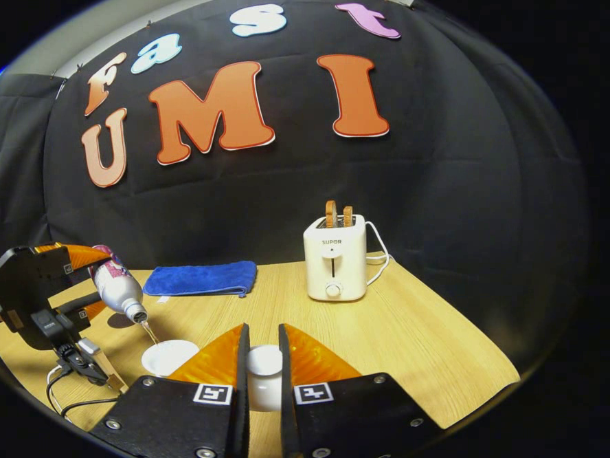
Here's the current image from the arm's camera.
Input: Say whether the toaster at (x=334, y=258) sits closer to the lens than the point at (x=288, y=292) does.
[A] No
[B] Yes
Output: [B]
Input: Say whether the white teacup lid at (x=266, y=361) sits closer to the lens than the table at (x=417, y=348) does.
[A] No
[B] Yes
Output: [B]
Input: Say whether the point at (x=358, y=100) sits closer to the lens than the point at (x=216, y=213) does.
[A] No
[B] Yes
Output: [B]
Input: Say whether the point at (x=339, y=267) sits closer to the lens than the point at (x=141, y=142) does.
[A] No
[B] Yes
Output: [B]
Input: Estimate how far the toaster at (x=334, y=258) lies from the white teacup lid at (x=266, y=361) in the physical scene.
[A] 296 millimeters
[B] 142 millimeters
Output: [A]
